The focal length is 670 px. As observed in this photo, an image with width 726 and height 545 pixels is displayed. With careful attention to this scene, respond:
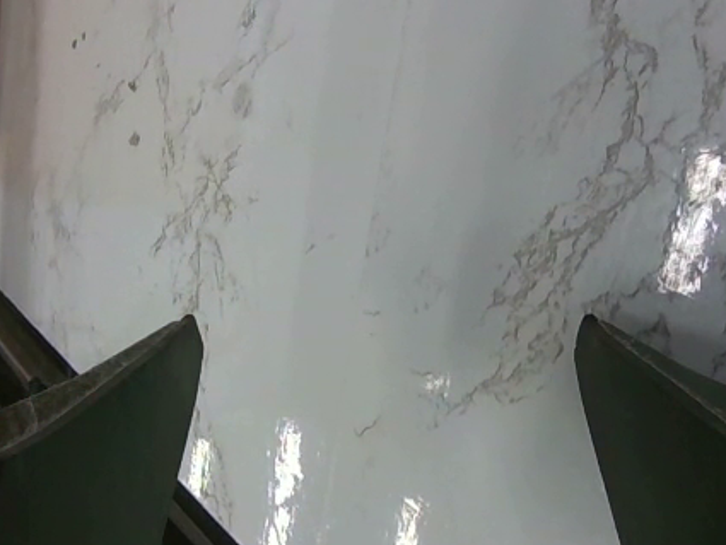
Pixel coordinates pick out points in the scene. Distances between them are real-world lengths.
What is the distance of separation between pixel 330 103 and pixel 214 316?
105 millimetres

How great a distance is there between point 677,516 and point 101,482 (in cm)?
8.6

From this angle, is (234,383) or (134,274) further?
(134,274)

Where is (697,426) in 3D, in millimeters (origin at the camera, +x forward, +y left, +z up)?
(89, -46, -21)

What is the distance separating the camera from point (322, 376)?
8.85 inches

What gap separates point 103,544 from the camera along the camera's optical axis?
10.3 centimetres

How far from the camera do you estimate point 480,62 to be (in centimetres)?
17.0

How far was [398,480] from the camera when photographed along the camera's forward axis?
0.658ft

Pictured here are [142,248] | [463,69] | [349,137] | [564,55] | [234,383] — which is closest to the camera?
[564,55]

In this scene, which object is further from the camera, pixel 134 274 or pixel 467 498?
pixel 134 274

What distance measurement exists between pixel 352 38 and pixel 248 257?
0.300 feet

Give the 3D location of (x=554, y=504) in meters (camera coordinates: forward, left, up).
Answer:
(0.161, -0.046, -0.056)

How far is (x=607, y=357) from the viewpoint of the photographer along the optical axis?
128 millimetres

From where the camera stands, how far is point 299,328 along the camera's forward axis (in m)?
0.232

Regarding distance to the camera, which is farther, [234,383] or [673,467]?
[234,383]

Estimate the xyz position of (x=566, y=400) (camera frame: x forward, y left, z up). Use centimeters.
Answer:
(15.8, -4.8, -3.0)

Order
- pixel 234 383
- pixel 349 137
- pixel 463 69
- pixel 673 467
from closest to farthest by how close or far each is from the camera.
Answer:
pixel 673 467
pixel 463 69
pixel 349 137
pixel 234 383

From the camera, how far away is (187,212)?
28.6 cm

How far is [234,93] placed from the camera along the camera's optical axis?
255 millimetres

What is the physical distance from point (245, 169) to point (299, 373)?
7.9cm

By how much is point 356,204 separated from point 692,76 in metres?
0.105

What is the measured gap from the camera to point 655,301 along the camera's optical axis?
0.140 metres
